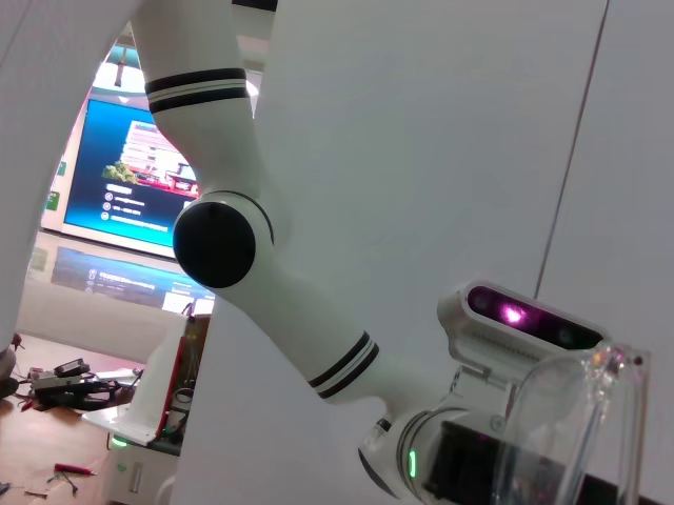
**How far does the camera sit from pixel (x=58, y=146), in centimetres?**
about 29.3 centimetres

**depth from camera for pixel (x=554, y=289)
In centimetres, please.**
about 72.5 centimetres

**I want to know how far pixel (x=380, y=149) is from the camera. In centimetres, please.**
about 75.2 centimetres

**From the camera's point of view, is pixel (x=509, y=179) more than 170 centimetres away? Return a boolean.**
false

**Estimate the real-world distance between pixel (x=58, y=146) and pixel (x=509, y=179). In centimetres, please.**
about 54.2 centimetres

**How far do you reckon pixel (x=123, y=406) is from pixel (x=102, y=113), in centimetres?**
about 374.5 centimetres

